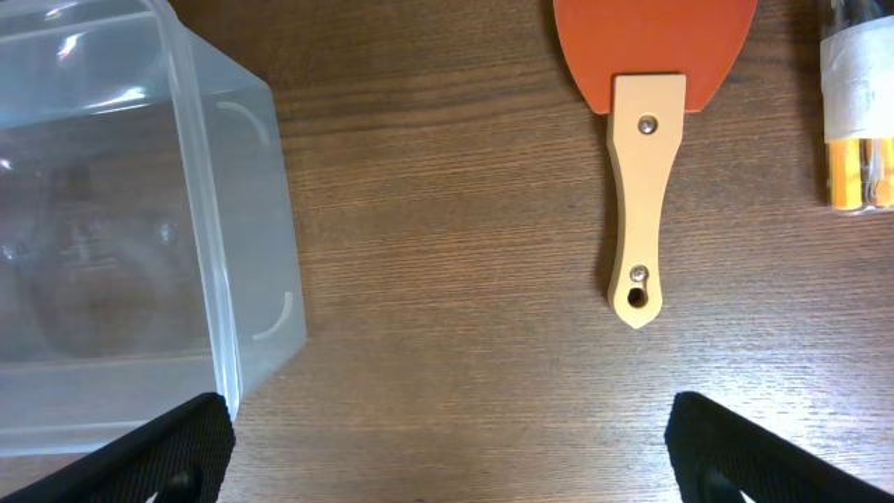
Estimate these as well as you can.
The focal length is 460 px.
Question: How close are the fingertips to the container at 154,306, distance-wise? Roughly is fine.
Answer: 28 centimetres.

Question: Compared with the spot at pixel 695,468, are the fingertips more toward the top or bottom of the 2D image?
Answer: Top.

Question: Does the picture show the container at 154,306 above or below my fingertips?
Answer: Above.

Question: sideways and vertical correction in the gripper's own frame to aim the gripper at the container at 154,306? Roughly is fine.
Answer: Left by 19 centimetres, then down by 9 centimetres.

